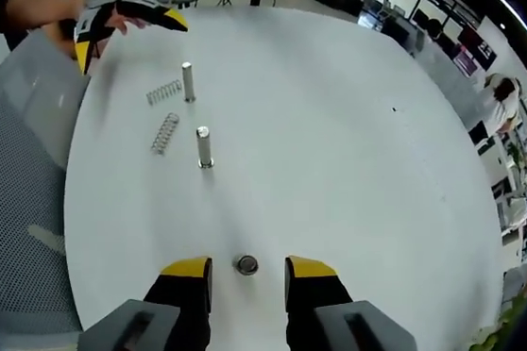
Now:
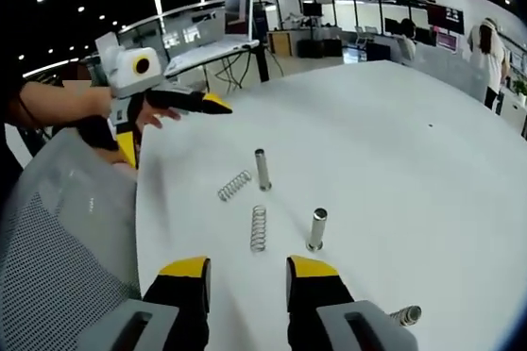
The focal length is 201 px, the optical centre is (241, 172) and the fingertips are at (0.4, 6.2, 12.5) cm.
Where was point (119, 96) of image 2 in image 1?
[89, 6]
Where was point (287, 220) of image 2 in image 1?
[194, 134]
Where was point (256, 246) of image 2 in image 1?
[157, 148]
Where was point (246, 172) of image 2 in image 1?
[178, 82]
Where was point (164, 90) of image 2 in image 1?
[134, 1]
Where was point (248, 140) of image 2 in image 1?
[204, 56]
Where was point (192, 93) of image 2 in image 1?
[156, 8]
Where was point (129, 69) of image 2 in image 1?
out of view
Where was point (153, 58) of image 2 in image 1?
out of view
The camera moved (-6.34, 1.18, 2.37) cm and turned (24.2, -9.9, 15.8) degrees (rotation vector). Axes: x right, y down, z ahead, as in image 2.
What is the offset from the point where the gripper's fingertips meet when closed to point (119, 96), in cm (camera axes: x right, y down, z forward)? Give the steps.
Match in image 1: (89, 6)
Lens distortion: too large to triangulate
Estimated depth ≈ 22.9 cm
Right of the camera ≈ -17.2 cm
Down from the camera ≈ -10.7 cm
Offset = (right, down, depth) - fingertips = (-17.2, -10.7, 22.9) - (0.4, 6.2, 12.5) = (-17.6, -16.9, 10.4) cm
Would the fingertips close on that exact spot? no
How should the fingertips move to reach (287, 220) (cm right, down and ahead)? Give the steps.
Match in image 1: (194, 134)
Lens distortion: small
Without the rotation = (194, 134) rotated by (-24.2, 9.9, -15.8) degrees = (232, 229)
Parallax in x = 232 - 287 = -55 px
Pixels from centre = 232 - 241 = -9 px
Depth = (focal length · move right - pixels from centre · move ahead) / parallax = (201 · (-6.34) - (-9) · 2.37) / (-55) = (-1274.34 - (-21.33)) / (-55) = -1253.01 / (-55) = 22.8 cm
Right of the camera ≈ 5.4 cm
Down from the camera ≈ 5.6 cm
Offset = (right, down, depth) - fingertips = (5.4, 5.6, 22.8) - (0.4, 6.2, 12.5) = (5.0, -0.6, 10.3) cm
Would the fingertips close on that exact spot? no
